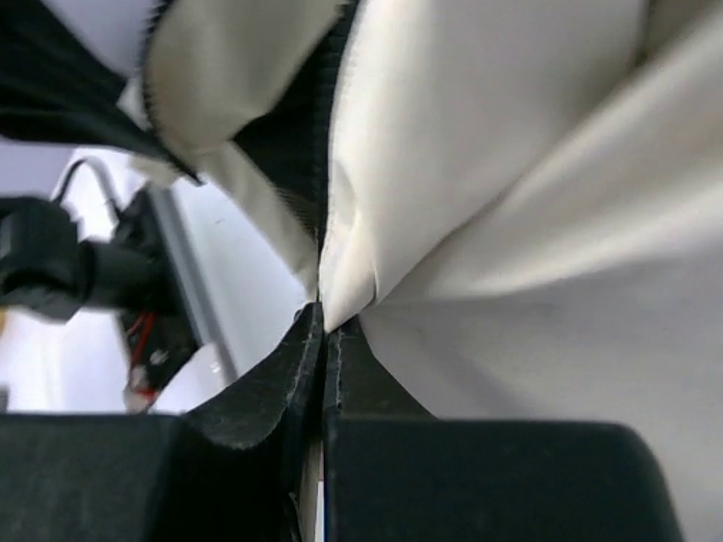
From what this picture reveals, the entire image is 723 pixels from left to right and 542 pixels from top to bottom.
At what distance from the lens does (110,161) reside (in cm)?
63.9

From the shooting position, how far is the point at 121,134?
0.709 feet

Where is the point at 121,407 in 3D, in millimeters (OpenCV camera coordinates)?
(-226, 128, 528)

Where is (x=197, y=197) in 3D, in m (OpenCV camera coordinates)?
(-0.148, -0.066, 0.498)

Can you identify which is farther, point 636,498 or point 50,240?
point 50,240

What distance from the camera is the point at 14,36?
0.604 feet

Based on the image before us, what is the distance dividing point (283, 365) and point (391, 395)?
0.89 inches

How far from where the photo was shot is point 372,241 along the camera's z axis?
122 mm

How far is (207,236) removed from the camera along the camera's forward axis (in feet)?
1.563

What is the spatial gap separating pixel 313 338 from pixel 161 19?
0.437 feet

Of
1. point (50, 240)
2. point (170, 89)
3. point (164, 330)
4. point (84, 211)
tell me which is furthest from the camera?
point (84, 211)

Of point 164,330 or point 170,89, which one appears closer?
point 170,89

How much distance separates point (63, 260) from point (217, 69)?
281 mm

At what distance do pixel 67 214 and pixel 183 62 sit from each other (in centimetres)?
29.9

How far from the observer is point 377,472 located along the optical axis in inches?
1.27

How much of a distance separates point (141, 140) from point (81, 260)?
0.270 metres

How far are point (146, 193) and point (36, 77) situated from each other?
36.8cm

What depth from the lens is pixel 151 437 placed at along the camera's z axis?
0.109 ft

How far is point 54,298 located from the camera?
42.0cm

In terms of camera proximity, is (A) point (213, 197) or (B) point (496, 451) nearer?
(B) point (496, 451)

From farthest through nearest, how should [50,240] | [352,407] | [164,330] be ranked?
1. [164,330]
2. [50,240]
3. [352,407]

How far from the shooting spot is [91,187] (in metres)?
0.660

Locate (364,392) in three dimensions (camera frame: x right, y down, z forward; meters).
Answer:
(0.000, 0.019, 0.087)
